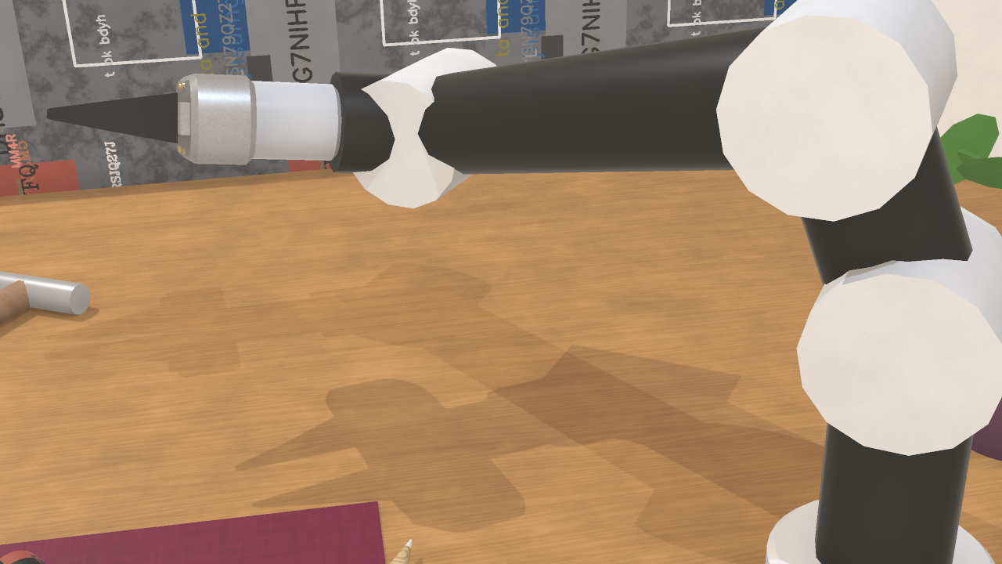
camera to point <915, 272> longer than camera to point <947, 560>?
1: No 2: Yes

1

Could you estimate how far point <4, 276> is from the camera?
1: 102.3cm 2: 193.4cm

1

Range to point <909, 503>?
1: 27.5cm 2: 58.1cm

2

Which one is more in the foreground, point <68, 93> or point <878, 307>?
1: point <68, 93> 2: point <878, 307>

2

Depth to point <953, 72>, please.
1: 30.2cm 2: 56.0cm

2

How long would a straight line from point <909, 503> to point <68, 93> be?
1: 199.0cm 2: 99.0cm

2

